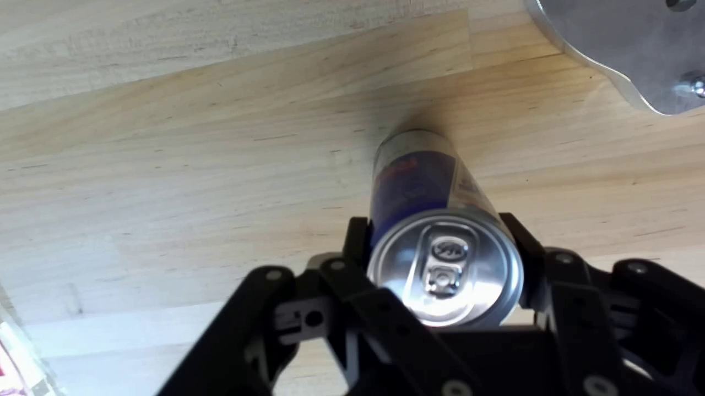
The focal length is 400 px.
| camera-to-can at x=414, y=185 distance | 0.16 m. |
| camera-to-point x=352, y=183 distance | 0.27 m. |
| camera-to-point x=119, y=374 distance | 0.35 m. |
| camera-to-point x=90, y=86 distance | 0.26 m. |
| camera-to-point x=50, y=196 distance | 0.29 m. |
